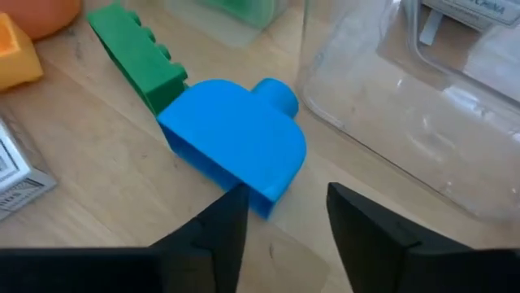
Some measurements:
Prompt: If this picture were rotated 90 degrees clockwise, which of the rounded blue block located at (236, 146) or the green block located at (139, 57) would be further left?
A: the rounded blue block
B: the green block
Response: A

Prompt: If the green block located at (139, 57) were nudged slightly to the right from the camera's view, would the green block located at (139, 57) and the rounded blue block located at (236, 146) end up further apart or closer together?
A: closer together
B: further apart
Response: A

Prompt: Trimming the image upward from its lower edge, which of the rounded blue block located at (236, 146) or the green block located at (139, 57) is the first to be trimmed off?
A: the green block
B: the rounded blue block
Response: B

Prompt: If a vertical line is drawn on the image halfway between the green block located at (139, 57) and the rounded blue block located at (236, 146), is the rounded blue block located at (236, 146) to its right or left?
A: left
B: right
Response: B

